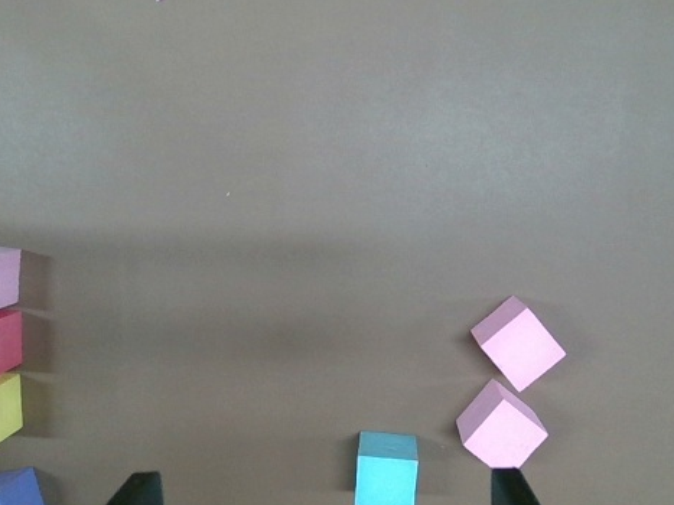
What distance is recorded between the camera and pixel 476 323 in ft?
1.911

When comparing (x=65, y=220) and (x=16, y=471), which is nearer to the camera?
(x=65, y=220)

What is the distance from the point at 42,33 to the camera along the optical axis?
584 millimetres

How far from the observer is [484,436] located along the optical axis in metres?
0.537

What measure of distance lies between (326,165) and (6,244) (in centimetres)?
35.5

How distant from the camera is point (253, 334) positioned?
603mm

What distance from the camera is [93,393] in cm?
62.6

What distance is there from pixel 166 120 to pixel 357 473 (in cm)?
41.0

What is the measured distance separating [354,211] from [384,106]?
0.361ft

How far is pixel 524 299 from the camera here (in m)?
0.576

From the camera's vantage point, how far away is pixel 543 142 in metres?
0.557

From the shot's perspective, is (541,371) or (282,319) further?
(282,319)

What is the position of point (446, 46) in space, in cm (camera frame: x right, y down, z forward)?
(10.9, -20.3, 55.4)

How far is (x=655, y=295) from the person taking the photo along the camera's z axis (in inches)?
22.21

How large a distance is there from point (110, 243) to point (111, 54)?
0.192 metres

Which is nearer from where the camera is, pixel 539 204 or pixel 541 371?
pixel 541 371

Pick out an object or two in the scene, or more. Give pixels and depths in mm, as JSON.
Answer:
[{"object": "spare blue block", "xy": [386, 471], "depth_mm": 553}]

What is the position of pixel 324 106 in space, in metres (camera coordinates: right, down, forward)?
(-0.012, -0.147, 0.570)
